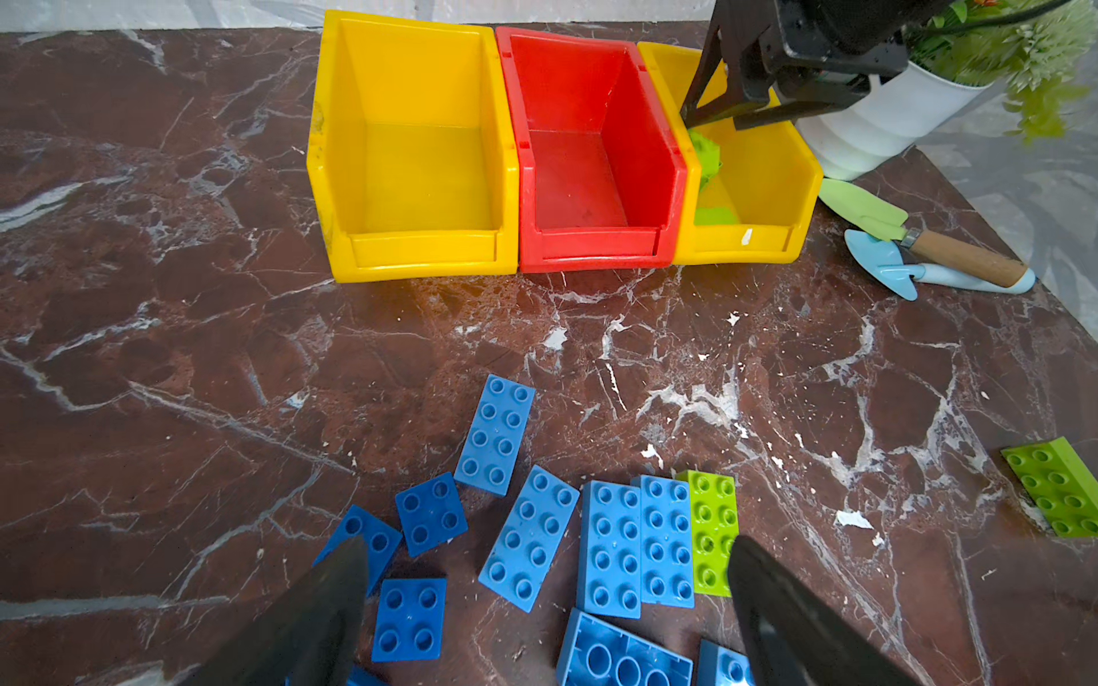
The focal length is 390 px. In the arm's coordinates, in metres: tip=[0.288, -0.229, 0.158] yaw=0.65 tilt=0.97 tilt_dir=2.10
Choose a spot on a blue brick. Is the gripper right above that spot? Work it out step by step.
Blue brick: at (524, 551)
Where the gripper would land: (501, 563)
Error right in the image ~ 0.013 m
Error up in the image ~ 0.005 m
Image right, in the arm's axes = (cos(yaw), sin(yaw)) = (cos(0.65), sin(0.65)) = (0.796, 0.605)
Image up, in the arm's axes = (-sin(yaw), cos(yaw)) = (-0.605, 0.796)
Move = error right * image right + error up * image up = 0.013 * (0.796, 0.605) + 0.005 * (-0.605, 0.796) = (0.007, 0.012) m
New position = tip + move = (0.288, -0.229) + (0.007, 0.012) = (0.295, -0.217) m
Length of the move = sqrt(0.007**2 + 0.012**2) = 0.014 m
Lined up (within 0.02 m)? 0.014 < 0.02, so yes
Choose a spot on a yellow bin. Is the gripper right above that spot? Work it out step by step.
Yellow bin: at (413, 160)
Where the gripper would land: (501, 563)
Error right in the image ~ -0.089 m
Error up in the image ~ 0.285 m
Image right, in the arm's axes = (cos(yaw), sin(yaw)) = (cos(0.65), sin(0.65)) = (0.796, 0.605)
Image up, in the arm's axes = (-sin(yaw), cos(yaw)) = (-0.605, 0.796)
Move = error right * image right + error up * image up = -0.089 * (0.796, 0.605) + 0.285 * (-0.605, 0.796) = (-0.243, 0.173) m
New position = tip + move = (0.288, -0.229) + (-0.243, 0.173) = (0.045, -0.056) m
Length of the move = sqrt((-0.243)**2 + 0.173**2) = 0.298 m
Lined up (within 0.02 m)? 0.298 >= 0.02, so no
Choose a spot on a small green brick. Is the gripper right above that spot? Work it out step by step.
Small green brick: at (715, 513)
Where the gripper would land: (501, 563)
Error right in the image ~ 0.132 m
Error up in the image ~ 0.024 m
Image right, in the arm's axes = (cos(yaw), sin(yaw)) = (cos(0.65), sin(0.65)) = (0.796, 0.605)
Image up, in the arm's axes = (-sin(yaw), cos(yaw)) = (-0.605, 0.796)
Move = error right * image right + error up * image up = 0.132 * (0.796, 0.605) + 0.024 * (-0.605, 0.796) = (0.091, 0.099) m
New position = tip + move = (0.288, -0.229) + (0.091, 0.099) = (0.379, -0.130) m
Length of the move = sqrt(0.091**2 + 0.099**2) = 0.134 m
Lined up (within 0.02 m)? 0.134 >= 0.02, so no
